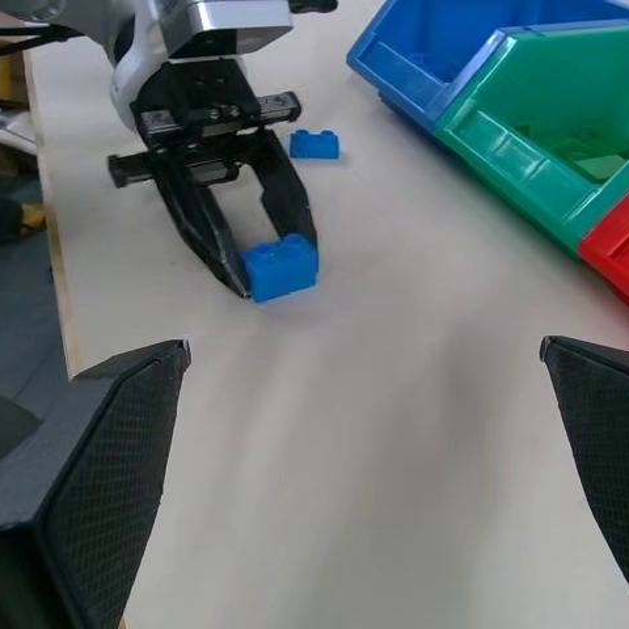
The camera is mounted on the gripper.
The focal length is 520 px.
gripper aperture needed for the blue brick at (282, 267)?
About 3.2 centimeters across.
